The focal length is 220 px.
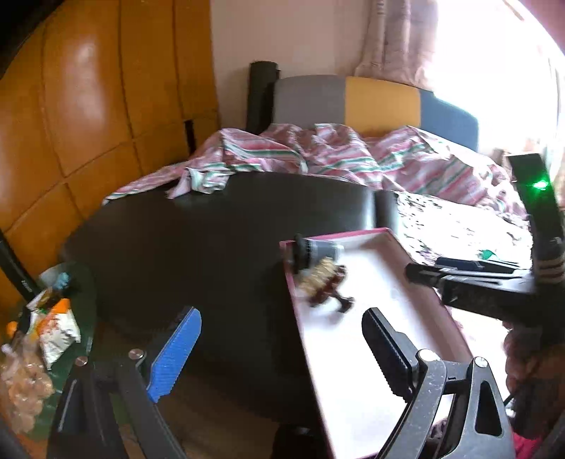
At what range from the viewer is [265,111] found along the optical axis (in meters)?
1.055

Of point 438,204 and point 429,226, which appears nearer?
point 429,226

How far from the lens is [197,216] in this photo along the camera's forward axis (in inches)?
18.50

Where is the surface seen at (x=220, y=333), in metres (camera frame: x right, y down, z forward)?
(-0.077, 0.111, 0.256)

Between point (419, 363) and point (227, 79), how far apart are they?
5.466ft

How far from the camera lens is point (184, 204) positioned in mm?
519

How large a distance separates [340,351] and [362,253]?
0.175m

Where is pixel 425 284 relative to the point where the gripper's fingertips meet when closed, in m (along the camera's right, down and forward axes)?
(0.120, -0.004, 0.018)

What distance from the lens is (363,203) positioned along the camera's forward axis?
484mm

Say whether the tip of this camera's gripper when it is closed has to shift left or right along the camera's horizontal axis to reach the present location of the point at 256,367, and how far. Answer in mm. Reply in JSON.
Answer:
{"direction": "left", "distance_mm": 28}

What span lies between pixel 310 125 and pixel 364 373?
3.540 feet

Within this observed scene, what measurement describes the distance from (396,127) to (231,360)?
1103 millimetres

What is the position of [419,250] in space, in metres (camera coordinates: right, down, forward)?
(0.257, 0.007, 0.343)

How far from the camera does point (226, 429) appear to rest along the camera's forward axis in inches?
6.39

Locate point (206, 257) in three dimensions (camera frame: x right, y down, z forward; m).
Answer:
(-0.130, 0.019, 0.366)

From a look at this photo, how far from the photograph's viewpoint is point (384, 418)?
152mm

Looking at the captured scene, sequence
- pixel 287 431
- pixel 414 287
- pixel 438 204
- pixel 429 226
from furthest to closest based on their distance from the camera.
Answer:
1. pixel 438 204
2. pixel 429 226
3. pixel 414 287
4. pixel 287 431

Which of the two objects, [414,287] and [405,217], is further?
[405,217]

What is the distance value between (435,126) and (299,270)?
1057 mm

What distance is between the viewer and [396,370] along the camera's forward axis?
0.067m

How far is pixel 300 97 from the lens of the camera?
92.4 centimetres

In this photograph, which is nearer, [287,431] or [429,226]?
[287,431]

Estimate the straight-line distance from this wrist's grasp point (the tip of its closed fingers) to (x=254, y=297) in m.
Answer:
0.177

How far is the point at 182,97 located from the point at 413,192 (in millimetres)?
1265

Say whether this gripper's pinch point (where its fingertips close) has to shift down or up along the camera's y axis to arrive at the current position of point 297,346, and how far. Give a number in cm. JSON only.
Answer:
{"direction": "down", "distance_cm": 8.5}

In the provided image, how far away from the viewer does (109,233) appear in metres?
0.454

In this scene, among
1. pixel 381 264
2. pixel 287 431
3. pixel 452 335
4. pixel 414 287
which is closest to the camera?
pixel 287 431
